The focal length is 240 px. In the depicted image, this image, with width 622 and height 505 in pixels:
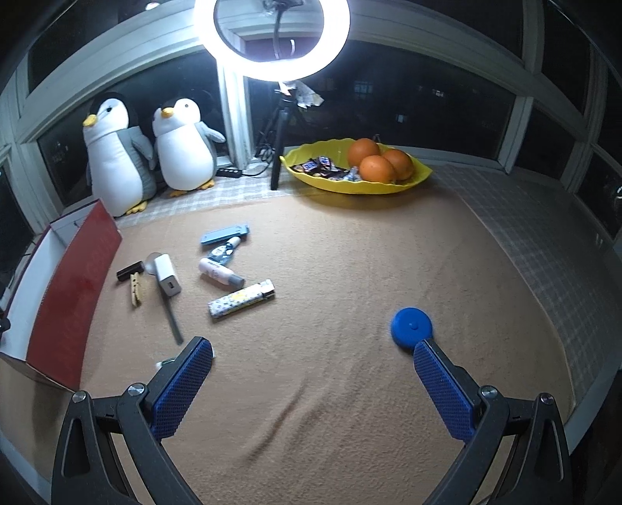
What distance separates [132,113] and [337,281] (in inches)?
21.61

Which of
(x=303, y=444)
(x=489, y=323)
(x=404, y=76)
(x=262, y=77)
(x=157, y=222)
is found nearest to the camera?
(x=303, y=444)

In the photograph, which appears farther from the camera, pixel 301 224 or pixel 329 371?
pixel 301 224

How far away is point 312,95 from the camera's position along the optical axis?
0.366 meters

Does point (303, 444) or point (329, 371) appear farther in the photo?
point (329, 371)

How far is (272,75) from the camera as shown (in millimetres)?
307

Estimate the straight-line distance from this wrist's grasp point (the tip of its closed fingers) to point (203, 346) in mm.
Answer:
59

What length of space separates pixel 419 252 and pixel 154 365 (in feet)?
1.291

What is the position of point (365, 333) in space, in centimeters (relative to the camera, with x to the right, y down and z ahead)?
(6.0, 7.2, 25.8)

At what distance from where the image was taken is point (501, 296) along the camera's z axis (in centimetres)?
28.4

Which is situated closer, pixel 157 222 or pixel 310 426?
pixel 310 426

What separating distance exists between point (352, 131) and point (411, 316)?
0.501m

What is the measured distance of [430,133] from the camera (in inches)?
22.14

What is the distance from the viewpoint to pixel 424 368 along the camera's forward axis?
0.312 feet

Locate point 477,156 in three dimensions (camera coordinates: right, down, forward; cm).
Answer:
(57.7, -39.5, 62.3)

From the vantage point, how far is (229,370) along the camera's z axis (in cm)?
23.0

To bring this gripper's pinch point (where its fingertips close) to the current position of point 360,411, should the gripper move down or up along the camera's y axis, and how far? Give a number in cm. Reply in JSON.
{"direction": "down", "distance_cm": 10.2}

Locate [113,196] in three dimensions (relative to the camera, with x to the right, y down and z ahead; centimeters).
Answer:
(-42.8, -15.8, 37.0)

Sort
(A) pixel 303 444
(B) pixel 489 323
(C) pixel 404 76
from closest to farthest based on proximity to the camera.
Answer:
(A) pixel 303 444 → (B) pixel 489 323 → (C) pixel 404 76

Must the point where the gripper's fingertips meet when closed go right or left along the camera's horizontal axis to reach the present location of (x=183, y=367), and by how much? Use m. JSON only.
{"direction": "left", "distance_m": 0.053}

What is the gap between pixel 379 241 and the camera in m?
0.354

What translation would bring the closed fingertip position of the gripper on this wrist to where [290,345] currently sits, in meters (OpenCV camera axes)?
(-0.024, 0.045, 0.121)

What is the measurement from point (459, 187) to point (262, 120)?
1.634ft

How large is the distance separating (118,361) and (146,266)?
0.161 m

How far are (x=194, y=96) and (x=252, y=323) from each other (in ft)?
1.675

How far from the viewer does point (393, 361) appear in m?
0.235

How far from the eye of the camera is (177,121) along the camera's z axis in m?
0.345
